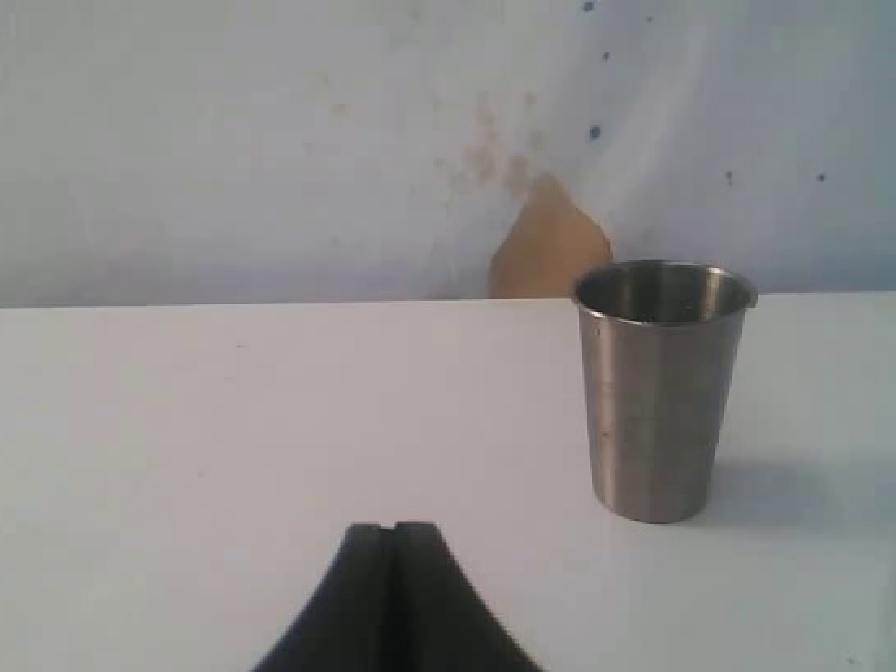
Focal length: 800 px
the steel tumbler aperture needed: 72 mm
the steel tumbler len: 138 mm
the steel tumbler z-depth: 387 mm
